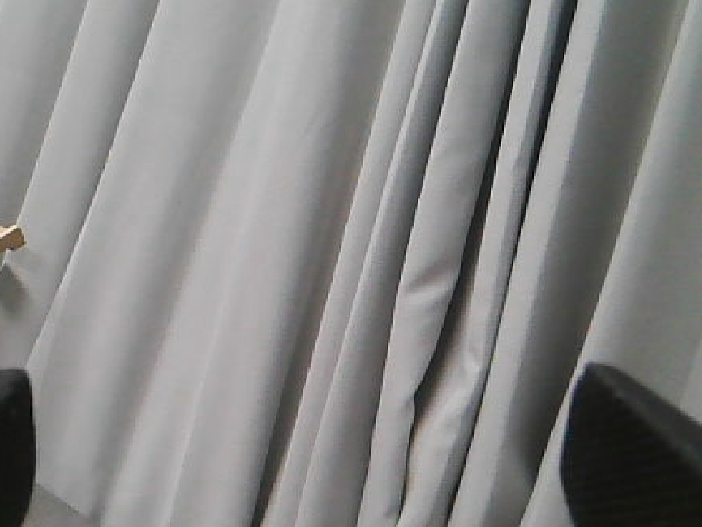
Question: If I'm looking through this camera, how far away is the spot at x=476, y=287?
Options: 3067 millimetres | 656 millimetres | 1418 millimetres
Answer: 656 millimetres

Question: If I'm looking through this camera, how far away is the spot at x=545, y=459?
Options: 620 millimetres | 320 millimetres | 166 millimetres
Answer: 620 millimetres

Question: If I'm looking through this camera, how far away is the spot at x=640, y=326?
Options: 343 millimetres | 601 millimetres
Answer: 601 millimetres

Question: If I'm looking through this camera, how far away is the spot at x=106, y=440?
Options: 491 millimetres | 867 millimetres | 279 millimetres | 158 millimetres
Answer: 867 millimetres

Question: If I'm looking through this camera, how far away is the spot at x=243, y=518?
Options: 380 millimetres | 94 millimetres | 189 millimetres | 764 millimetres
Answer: 764 millimetres

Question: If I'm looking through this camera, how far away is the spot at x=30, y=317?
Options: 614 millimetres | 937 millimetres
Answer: 937 millimetres

